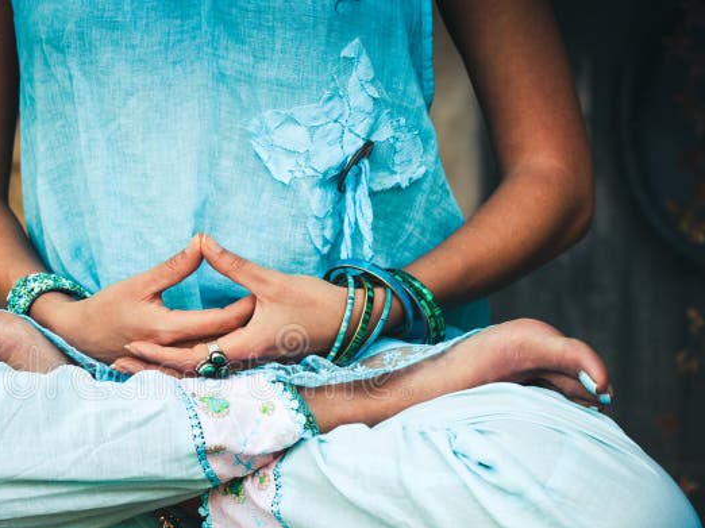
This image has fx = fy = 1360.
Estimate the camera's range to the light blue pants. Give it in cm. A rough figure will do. 94
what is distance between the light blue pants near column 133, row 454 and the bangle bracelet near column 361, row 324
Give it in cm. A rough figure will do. 22
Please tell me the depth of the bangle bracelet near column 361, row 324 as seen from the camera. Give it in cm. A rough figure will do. 105
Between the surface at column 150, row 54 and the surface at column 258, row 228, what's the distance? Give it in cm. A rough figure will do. 17
